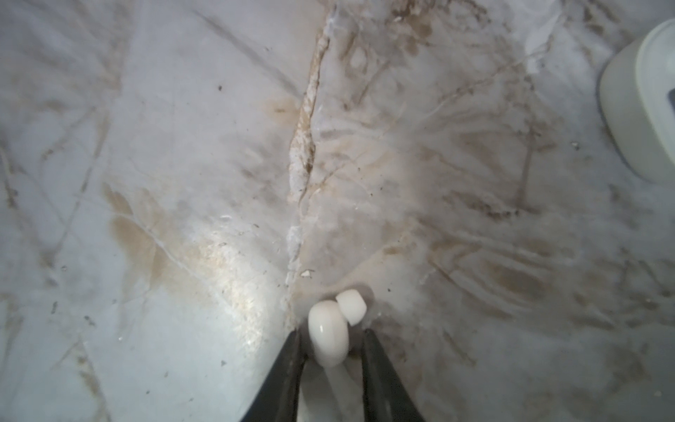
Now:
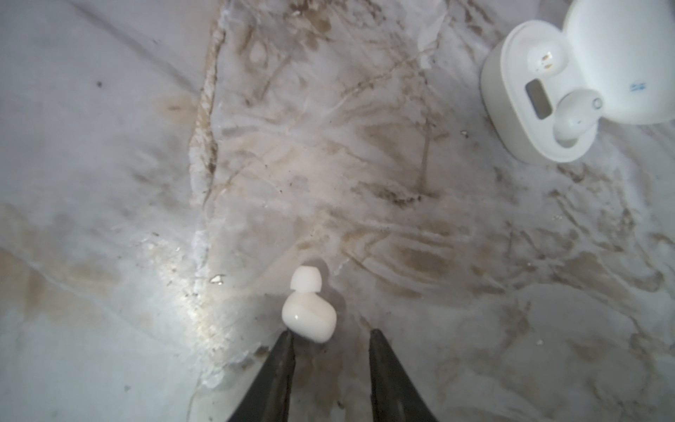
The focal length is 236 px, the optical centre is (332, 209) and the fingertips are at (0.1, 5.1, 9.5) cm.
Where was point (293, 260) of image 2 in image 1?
[379, 264]
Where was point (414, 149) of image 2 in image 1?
[514, 160]
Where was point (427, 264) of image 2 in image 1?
[521, 285]
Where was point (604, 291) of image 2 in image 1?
out of view
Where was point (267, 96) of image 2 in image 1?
[364, 100]
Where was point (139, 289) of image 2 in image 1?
[239, 274]
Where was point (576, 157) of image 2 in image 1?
out of view
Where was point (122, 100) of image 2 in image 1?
[237, 102]
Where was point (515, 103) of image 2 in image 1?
[652, 114]
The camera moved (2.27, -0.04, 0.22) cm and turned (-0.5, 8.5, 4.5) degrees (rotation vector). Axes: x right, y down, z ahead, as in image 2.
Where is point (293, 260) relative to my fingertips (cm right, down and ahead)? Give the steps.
In image 1: (379, 264)
Lens distortion: small
Without the rotation = (379, 264) rotated by (0.5, -8.5, -4.5) degrees = (347, 258)
Parallax in x = 347 - 293 = 54 px
Pixels from centre = 347 - 332 = 15 px
Depth = (focal length × move right - pixels from centre × move ahead) / parallax = (236 × 2.27 - 15 × 0.22) / 54 = (535.72 - 3.3) / 54 = 532.42 / 54 = 9.9 cm
Right of the camera = (x - centre x) × depth / focal length = (293 - 332) × 9.9 / 236 = -1.6 cm
Down from the camera = (y - centre y) × depth / focal length = (260 - 209) × 9.9 / 236 = 2.1 cm
From the fingertips = (right, down, depth) - fingertips = (-1.6, 2.1, 9.9) - (0.1, 5.1, 9.5) = (-1.7, -3.0, 0.4) cm
Between the fingers? no
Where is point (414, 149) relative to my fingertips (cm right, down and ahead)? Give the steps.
In image 1: (514, 160)
Lens distortion: small
Without the rotation = (514, 160) rotated by (0.5, -8.5, -4.5) degrees = (460, 151)
Parallax in x = 460 - 414 = 46 px
Pixels from centre = 460 - 332 = 128 px
Depth = (focal length × move right - pixels from centre × move ahead) / parallax = (236 × 2.27 - 128 × 0.22) / 46 = (535.72 - 28.16) / 46 = 507.56 / 46 = 11.0 cm
Right of the camera ≈ 3.8 cm
Down from the camera ≈ -2.6 cm
From the fingertips = (right, down, depth) - fingertips = (3.8, -2.6, 11.0) - (0.1, 5.1, 9.5) = (3.7, -7.7, 1.5) cm
Between the fingers? no
